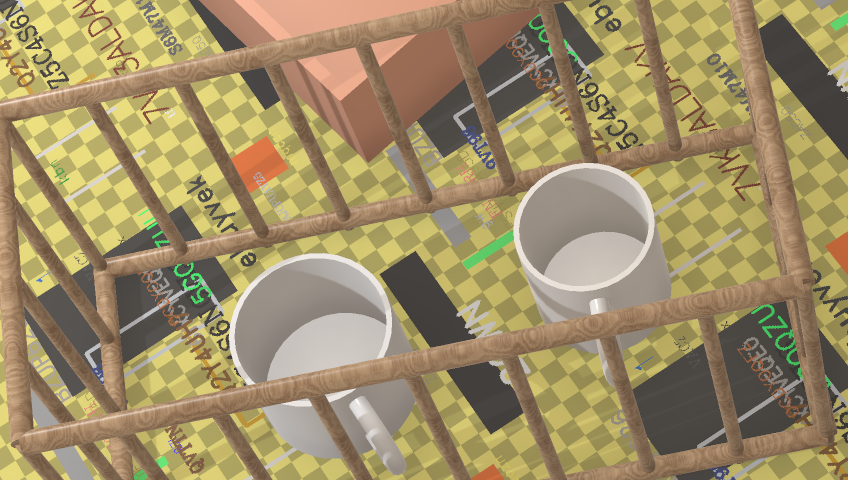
the spot at x=363, y=443 z distance from camera: 1.51 metres
the mug located at x=591, y=247 depth estimate: 1.55 metres
deeper of the spot at x=389, y=375 and the spot at x=32, y=278: the spot at x=32, y=278
camera-to-spot at x=160, y=379 distance: 1.57 metres
